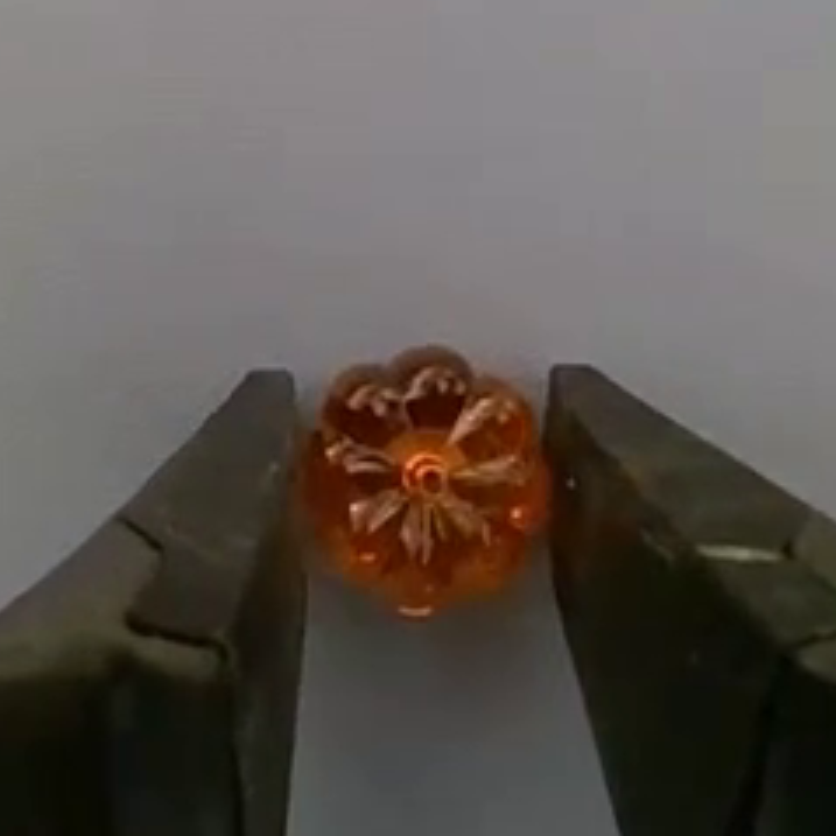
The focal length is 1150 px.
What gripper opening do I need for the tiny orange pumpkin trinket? 0.8 inches
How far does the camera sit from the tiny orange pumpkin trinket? 3.9 inches
